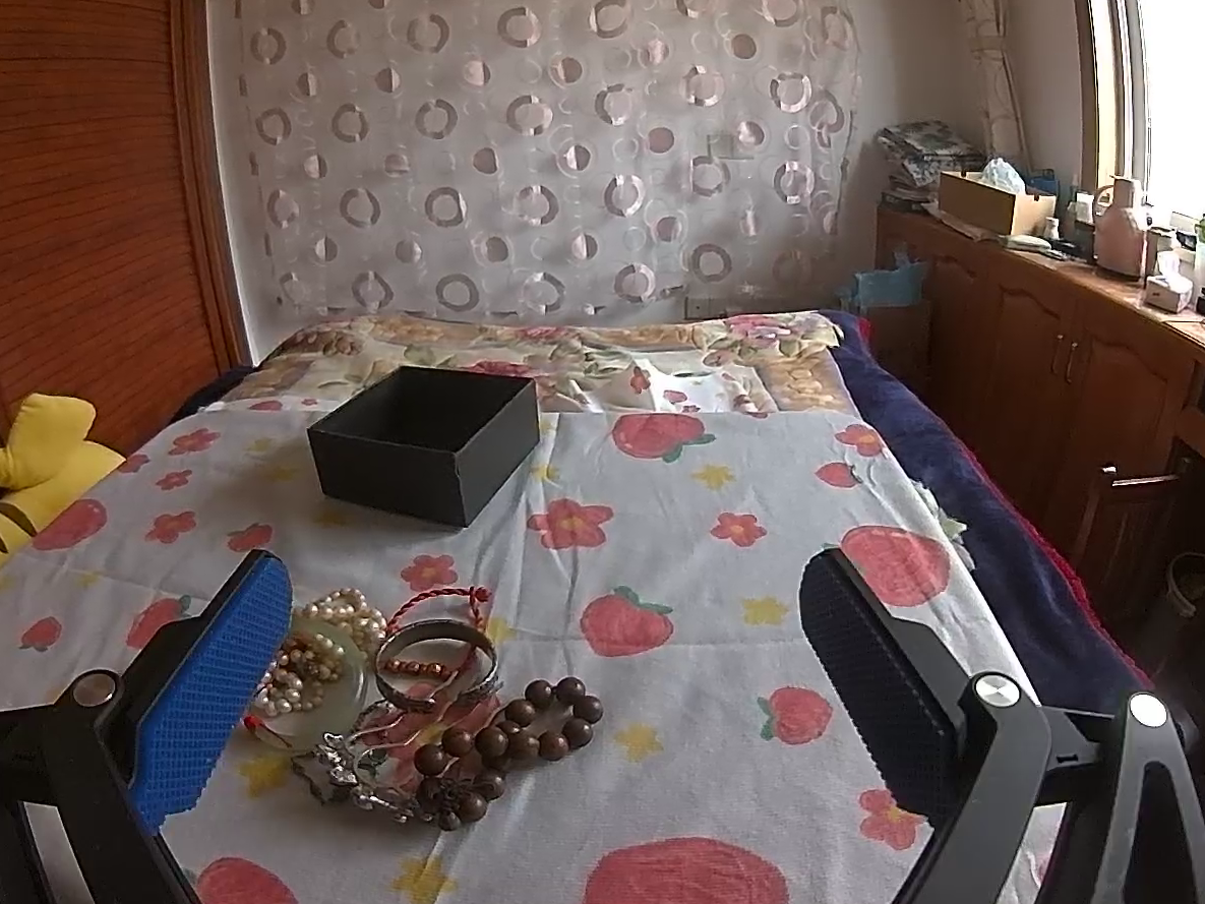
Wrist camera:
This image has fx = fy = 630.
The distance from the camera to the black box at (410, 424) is 52.3 cm.
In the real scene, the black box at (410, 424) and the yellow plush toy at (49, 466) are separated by 55.0 cm, point to point.
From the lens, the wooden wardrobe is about 75.0 cm away.
